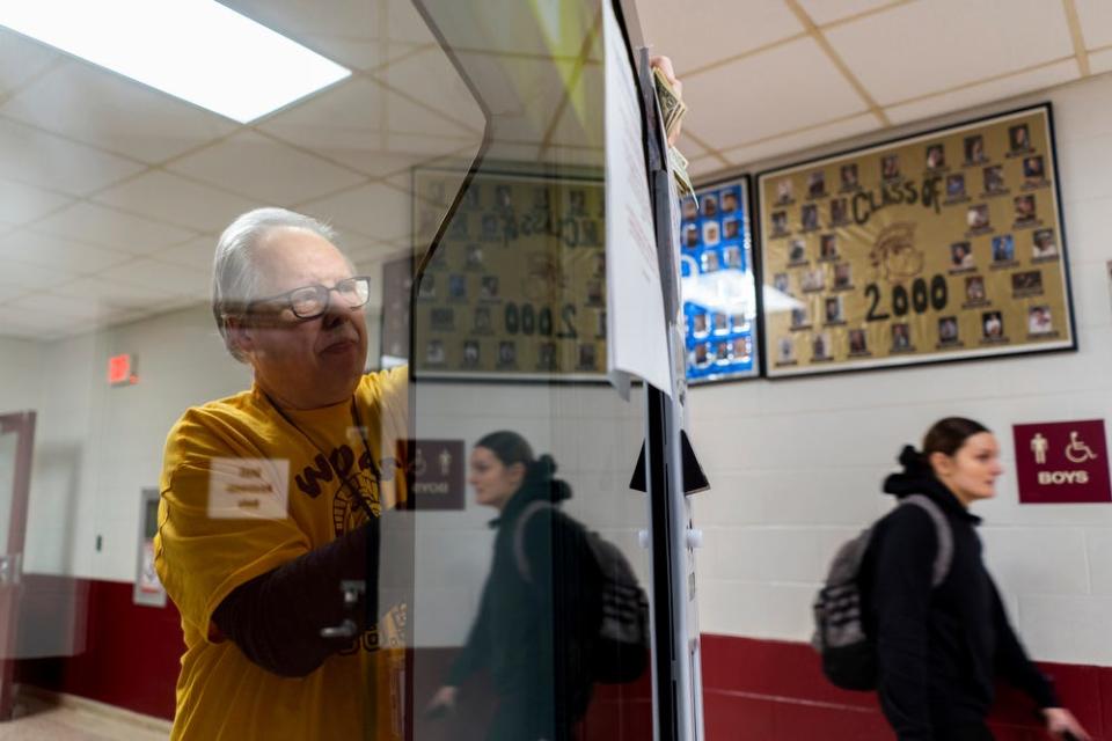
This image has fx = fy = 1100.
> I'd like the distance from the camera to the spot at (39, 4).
By my estimate, the spot at (39, 4) is 1055 millimeters from the camera.
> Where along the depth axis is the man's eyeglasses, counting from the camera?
Along the camera's viewing axis, the man's eyeglasses is 1061 millimeters out.
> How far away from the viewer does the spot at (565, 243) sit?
Looking through the camera, the spot at (565, 243) is about 1083 millimeters away.
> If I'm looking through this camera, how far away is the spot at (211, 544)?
The spot at (211, 544) is at a depth of 1009 millimeters.
